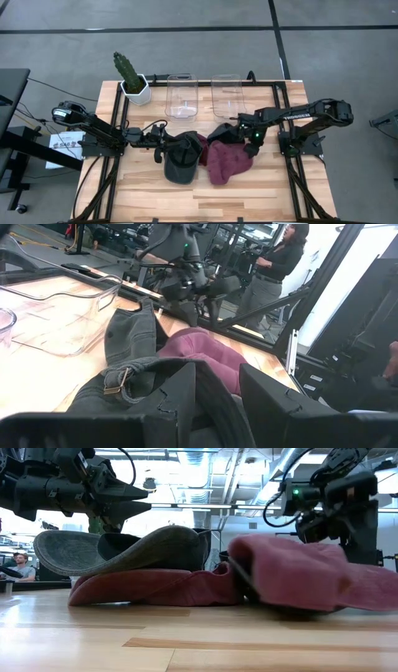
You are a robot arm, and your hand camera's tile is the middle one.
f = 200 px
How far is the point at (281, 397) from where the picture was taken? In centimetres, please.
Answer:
6.8cm
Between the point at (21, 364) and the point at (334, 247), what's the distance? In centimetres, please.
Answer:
74.1cm
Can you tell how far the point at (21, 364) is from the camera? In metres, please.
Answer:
0.267m
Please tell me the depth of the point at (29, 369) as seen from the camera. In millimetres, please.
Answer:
264mm
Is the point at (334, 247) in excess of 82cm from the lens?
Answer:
no
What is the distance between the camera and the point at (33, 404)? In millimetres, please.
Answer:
226mm
